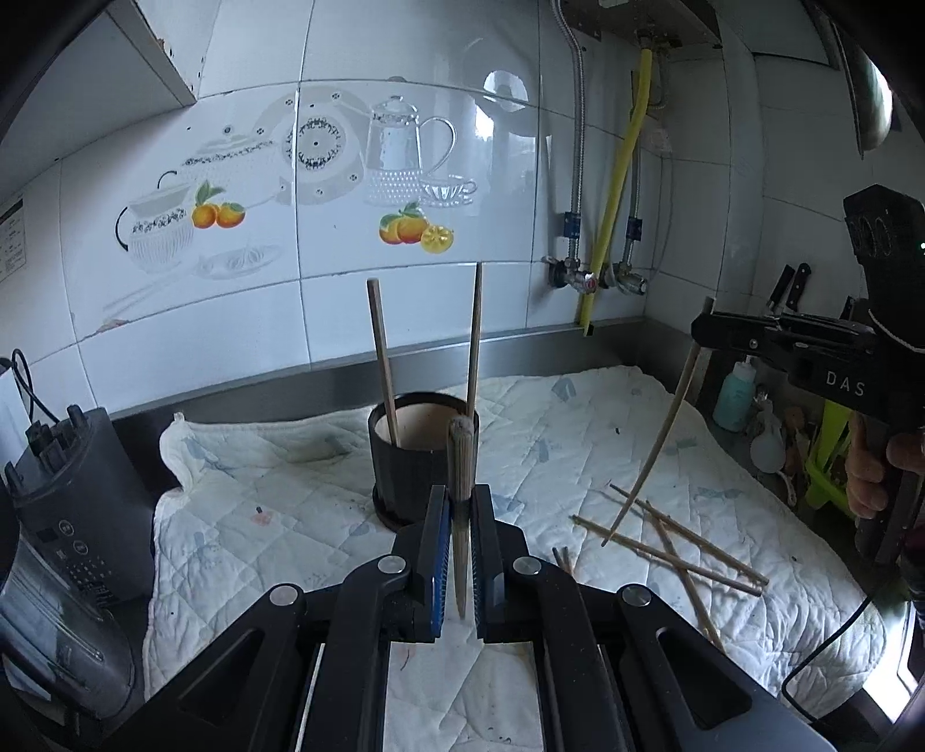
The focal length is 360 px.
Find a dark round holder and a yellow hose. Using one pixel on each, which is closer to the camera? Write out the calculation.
Dark round holder: pixel (406, 471), depth ~ 30.3 cm
Yellow hose: pixel (624, 155), depth ~ 39.8 cm
Comparison: 30.3 < 39.8
Closer: dark round holder
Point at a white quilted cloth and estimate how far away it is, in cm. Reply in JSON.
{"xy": [271, 505], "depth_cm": 35.4}
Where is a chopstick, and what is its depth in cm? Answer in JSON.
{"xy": [637, 546], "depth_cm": 31.6}
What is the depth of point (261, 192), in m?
0.30
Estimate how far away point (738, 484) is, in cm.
39.2
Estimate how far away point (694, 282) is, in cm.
55.7
